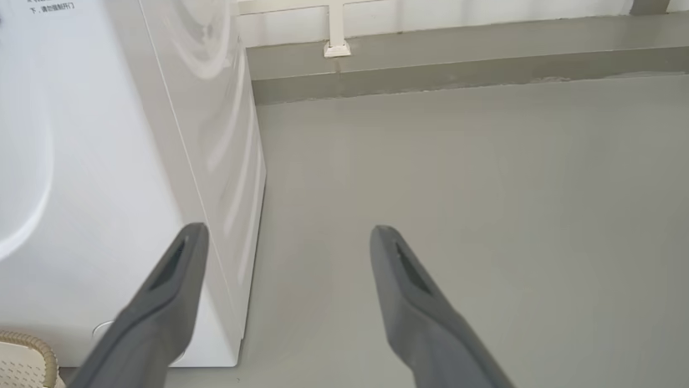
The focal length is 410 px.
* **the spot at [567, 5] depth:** 112cm
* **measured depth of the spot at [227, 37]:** 50cm
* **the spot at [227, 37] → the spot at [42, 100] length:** 28cm
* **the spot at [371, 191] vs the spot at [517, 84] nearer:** The spot at [371, 191]
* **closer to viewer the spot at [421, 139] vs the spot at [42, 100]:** The spot at [42, 100]
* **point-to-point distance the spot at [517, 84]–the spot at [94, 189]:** 96cm
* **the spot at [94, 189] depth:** 30cm
